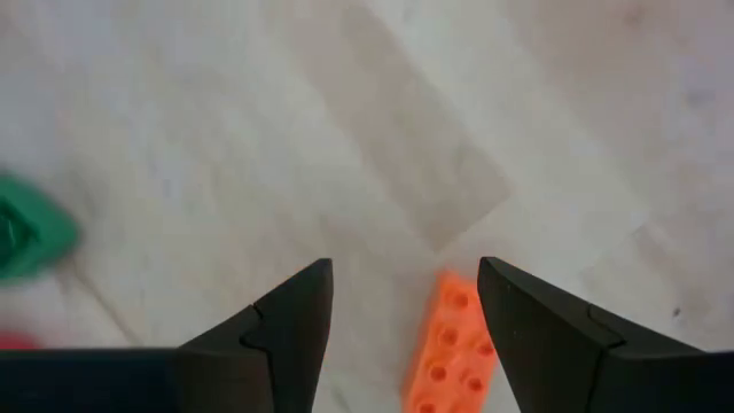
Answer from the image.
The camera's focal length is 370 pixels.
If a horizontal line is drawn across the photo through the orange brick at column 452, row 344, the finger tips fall above it.
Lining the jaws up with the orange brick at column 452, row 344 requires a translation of 0.027 m to the right and 0.058 m down.
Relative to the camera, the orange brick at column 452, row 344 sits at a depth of 0.164 m.
